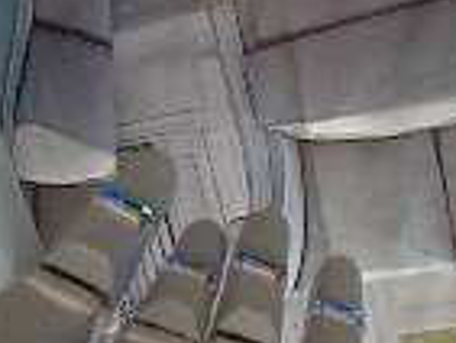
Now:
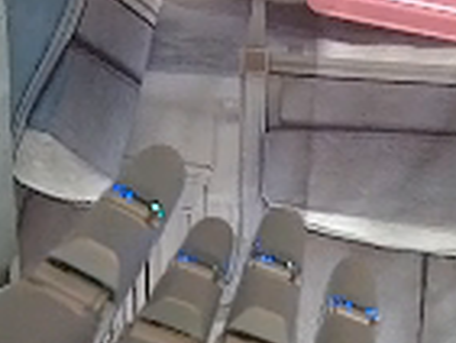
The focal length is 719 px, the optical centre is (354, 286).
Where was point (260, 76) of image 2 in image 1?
[225, 1]
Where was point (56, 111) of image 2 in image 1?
[39, 100]
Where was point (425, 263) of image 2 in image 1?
[436, 138]
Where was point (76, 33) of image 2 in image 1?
[35, 17]
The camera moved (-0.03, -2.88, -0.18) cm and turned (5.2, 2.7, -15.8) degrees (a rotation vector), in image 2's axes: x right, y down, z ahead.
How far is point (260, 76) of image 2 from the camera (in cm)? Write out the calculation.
In image 1: (225, 1)
Lens distortion: small, but non-square pixels can throw off triangulation
Estimated depth ≈ 75.7 cm
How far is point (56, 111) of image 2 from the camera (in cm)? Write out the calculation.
In image 1: (39, 100)
Lens distortion: small, but non-square pixels can throw off triangulation
Estimated depth ≈ 71.7 cm
